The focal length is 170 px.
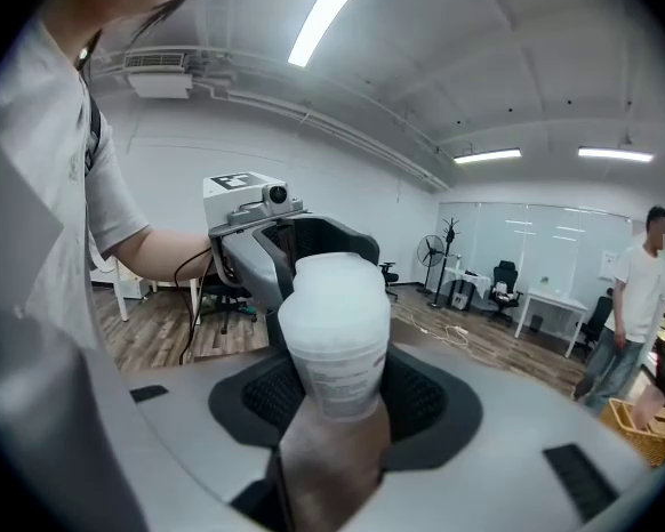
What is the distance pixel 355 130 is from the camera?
219.2cm

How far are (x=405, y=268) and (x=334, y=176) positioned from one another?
8.819 feet

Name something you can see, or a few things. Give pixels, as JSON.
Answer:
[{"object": "container", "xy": [333, 331]}]

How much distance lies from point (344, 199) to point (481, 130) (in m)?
2.899

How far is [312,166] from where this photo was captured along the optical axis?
2608 millimetres

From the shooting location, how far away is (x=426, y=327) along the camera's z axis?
7.333ft

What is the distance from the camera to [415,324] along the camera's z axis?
2295 millimetres

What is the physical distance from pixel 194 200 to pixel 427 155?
15.478 feet

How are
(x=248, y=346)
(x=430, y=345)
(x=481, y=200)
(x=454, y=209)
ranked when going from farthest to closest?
(x=454, y=209) > (x=481, y=200) > (x=248, y=346) > (x=430, y=345)

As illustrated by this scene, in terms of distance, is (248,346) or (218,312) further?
(218,312)

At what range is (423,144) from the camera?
9.124 feet

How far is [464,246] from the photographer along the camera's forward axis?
3.287 meters

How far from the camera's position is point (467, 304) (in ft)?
9.236

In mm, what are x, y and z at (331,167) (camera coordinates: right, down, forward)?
(-28, -1724, 2747)

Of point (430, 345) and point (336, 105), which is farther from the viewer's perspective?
point (336, 105)

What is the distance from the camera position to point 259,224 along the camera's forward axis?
0.145 metres

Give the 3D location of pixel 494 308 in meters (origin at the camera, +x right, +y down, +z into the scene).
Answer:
(3.231, 0.908, 2.603)

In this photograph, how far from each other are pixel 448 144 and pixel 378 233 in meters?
2.652
